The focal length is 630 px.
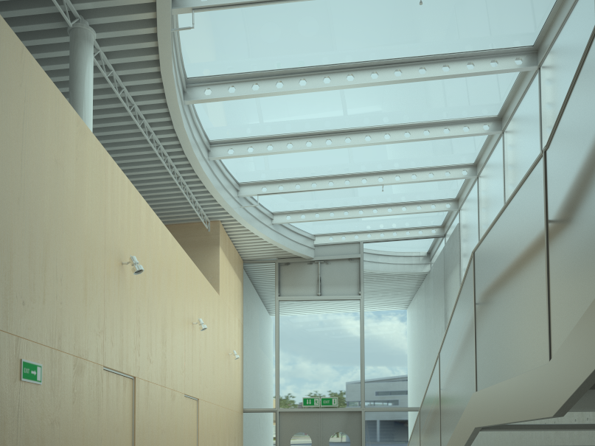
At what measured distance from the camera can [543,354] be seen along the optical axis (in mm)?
2874

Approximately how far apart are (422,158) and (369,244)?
3951 millimetres

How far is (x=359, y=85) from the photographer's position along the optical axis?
8.75 meters

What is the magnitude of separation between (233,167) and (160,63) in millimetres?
4063

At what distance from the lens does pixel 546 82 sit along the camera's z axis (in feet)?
27.3

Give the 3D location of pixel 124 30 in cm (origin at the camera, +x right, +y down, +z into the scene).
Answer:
(-166, -177, 696)

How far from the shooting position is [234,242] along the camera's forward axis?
1380 cm

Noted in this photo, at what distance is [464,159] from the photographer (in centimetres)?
1171

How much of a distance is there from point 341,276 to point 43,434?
10.9 metres

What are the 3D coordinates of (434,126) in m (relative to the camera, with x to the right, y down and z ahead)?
(2.10, -1.40, 10.37)

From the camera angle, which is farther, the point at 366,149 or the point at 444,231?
the point at 444,231

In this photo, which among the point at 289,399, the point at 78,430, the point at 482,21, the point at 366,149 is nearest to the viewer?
the point at 78,430

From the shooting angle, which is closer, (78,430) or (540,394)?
(540,394)

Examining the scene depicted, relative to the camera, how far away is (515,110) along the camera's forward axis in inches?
380

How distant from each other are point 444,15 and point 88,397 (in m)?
5.72

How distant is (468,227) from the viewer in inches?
492

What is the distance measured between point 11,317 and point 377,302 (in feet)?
36.6

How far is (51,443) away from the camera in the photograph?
15.0 ft

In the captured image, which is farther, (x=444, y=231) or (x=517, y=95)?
(x=444, y=231)

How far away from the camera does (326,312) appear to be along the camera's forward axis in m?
14.7

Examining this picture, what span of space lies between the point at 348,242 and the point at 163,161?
22.0 feet

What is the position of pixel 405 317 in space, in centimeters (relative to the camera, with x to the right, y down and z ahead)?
(250, 211, 1453)

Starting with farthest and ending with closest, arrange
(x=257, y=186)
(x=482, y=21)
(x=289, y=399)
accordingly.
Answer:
(x=289, y=399) → (x=257, y=186) → (x=482, y=21)
